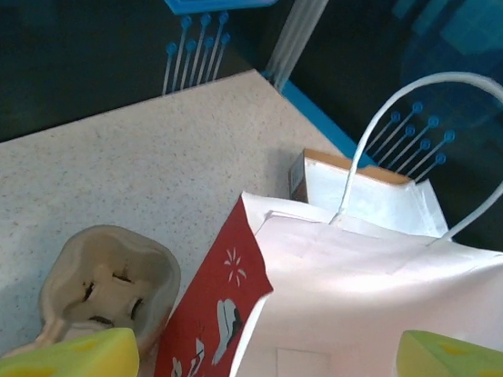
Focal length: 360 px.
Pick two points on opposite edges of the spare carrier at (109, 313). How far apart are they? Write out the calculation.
True span ≈ 10.1 cm
Endpoints: (45, 281), (158, 338)
Apparent span = √((158 - 45)² + (338 - 281)²) = 127 px
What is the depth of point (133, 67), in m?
0.496
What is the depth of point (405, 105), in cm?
62.6
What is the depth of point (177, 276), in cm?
32.7
